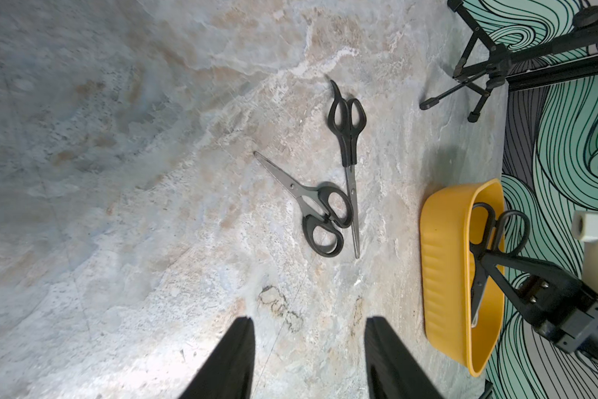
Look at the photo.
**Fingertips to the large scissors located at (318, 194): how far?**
0.136 m

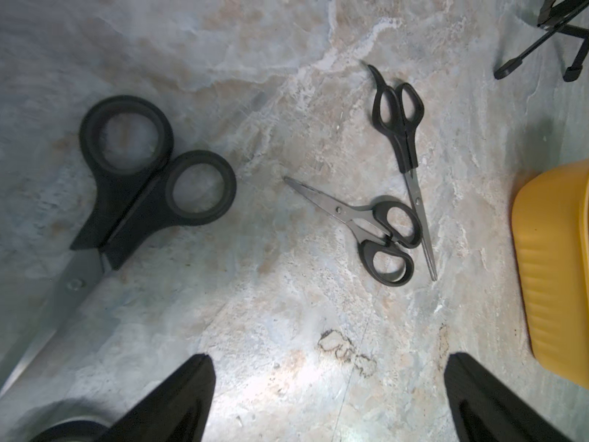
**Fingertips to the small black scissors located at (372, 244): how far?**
0.094 m

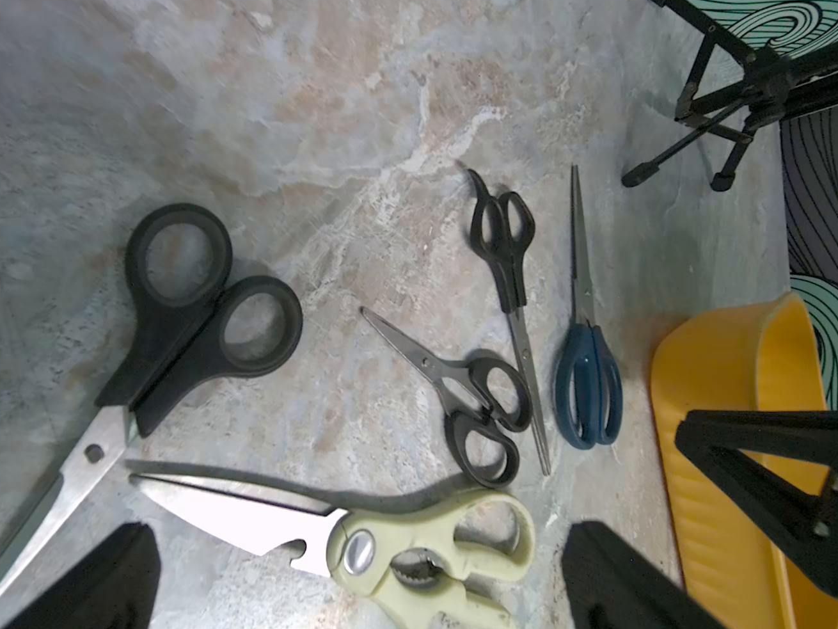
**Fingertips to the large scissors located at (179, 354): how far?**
0.081 m

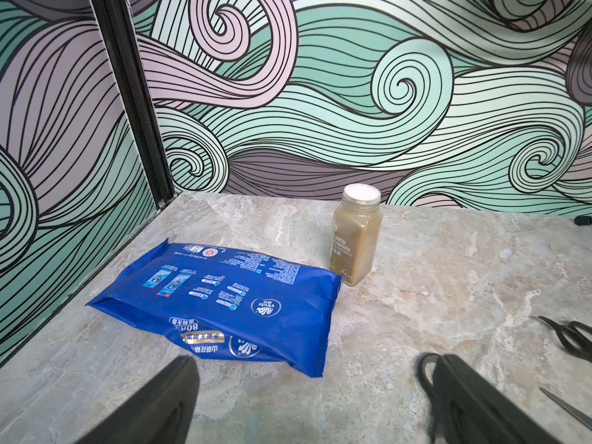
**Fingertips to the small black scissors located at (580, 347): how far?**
0.313 m

